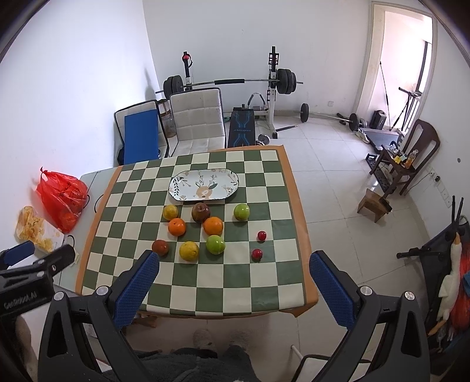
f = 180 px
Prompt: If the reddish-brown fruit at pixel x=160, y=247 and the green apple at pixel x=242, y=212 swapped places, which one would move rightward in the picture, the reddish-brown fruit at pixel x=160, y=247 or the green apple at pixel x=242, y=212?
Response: the reddish-brown fruit

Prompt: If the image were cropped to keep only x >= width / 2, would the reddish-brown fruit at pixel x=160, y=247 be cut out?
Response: yes

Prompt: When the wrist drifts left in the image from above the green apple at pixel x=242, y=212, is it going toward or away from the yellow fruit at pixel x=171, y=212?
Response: toward

